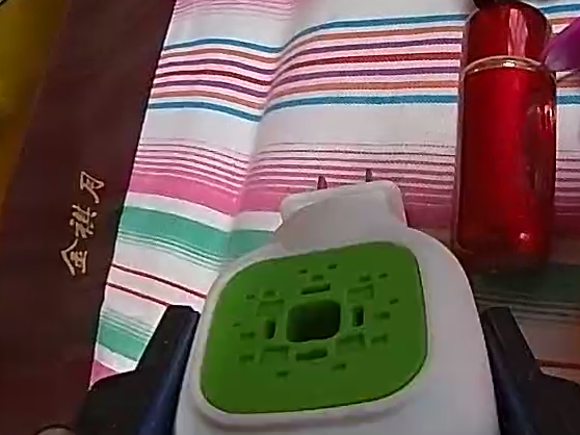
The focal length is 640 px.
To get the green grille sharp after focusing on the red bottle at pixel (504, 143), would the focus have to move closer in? yes
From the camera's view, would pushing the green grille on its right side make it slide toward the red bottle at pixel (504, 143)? no
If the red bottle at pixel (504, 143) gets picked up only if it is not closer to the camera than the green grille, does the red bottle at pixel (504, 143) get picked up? yes
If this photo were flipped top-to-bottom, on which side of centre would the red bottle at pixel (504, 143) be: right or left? right
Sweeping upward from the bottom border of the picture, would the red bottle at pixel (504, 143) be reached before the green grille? no
